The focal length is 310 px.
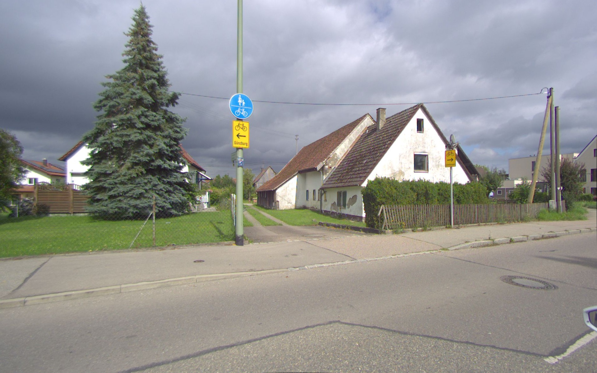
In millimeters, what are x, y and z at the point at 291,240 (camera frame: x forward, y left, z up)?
(8171, 241, -1332)

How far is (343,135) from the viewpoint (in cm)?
2660

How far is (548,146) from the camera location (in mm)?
20420

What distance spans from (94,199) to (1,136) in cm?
550

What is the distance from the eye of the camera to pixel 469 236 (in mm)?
8868

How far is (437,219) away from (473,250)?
13.8 feet

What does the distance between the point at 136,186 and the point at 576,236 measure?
64.0 ft

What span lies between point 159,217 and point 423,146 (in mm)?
17141

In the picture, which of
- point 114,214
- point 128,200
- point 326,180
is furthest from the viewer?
point 326,180

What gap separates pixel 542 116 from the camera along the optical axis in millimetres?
20370

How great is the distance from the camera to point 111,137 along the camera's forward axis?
54.6 ft

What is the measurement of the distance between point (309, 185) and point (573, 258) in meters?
23.5

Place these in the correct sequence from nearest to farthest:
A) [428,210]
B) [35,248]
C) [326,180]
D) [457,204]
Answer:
[35,248], [428,210], [457,204], [326,180]

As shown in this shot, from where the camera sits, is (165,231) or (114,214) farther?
(114,214)

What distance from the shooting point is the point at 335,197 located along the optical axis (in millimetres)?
23121

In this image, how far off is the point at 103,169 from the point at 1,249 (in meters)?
9.28

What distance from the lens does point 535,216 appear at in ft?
53.7

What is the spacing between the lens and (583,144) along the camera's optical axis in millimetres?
59392

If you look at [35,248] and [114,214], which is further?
[114,214]

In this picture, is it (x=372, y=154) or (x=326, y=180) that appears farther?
(x=326, y=180)

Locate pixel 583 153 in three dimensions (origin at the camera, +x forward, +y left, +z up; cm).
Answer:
(5955, -5493, 663)

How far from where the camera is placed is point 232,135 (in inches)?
289

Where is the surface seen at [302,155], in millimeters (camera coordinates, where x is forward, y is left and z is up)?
(37195, -238, 3830)
